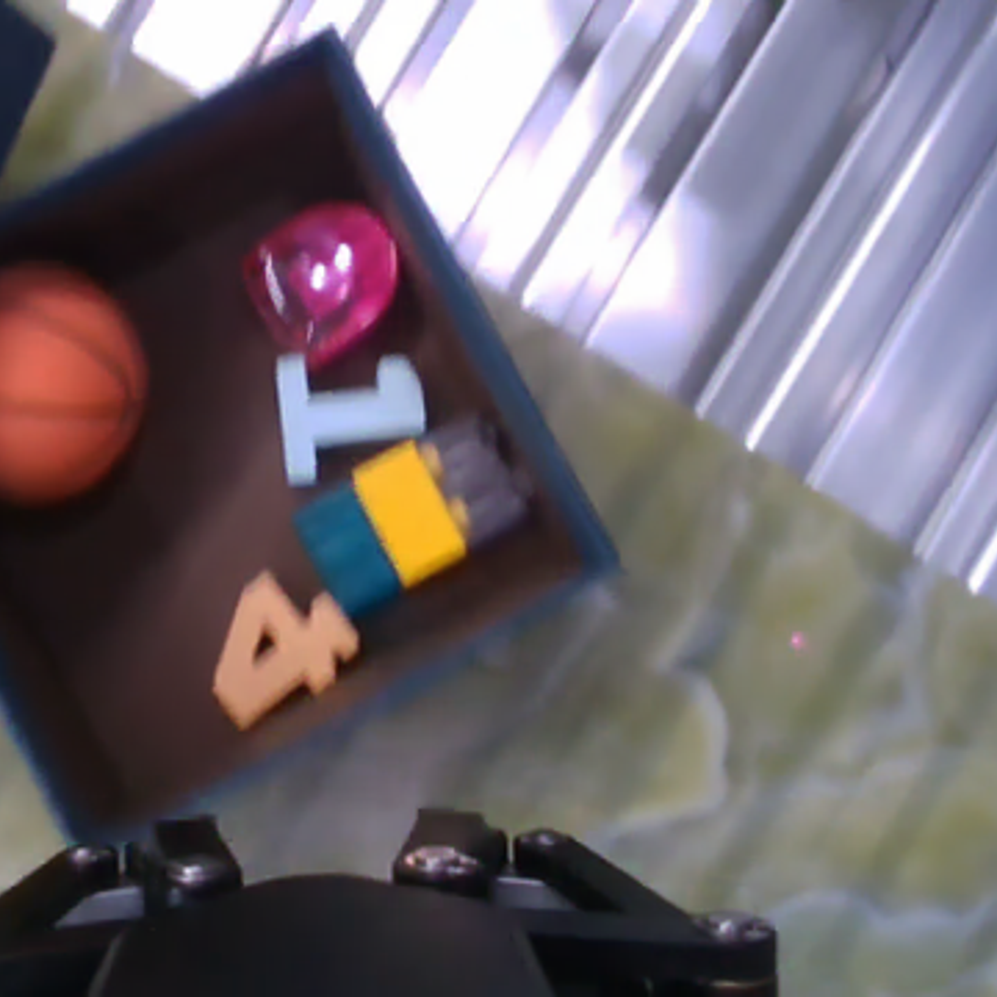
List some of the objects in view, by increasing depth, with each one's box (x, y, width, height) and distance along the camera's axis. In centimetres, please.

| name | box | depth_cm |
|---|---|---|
| toy building block | [294, 418, 235, 200] | 33.7 |
| pink heart gem | [244, 202, 155, 166] | 35.1 |

